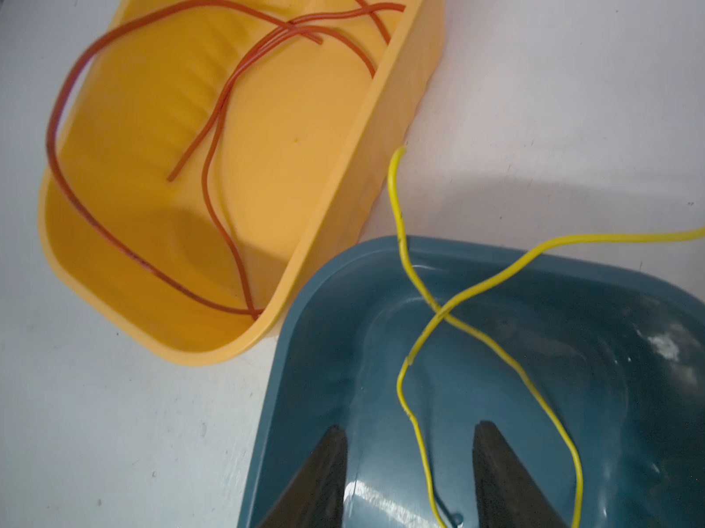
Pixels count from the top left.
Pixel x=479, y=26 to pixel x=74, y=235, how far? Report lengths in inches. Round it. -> Looks like 11 in.
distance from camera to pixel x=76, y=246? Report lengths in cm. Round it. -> Pixel x=76, y=246 sits about 20 cm away.
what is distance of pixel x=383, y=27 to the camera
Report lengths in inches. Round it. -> It's about 8 in away.
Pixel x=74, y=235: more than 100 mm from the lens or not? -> Yes
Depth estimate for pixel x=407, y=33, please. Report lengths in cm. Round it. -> It's roughly 13 cm from the lens.
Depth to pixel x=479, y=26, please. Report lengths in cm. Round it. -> It's about 19 cm away.
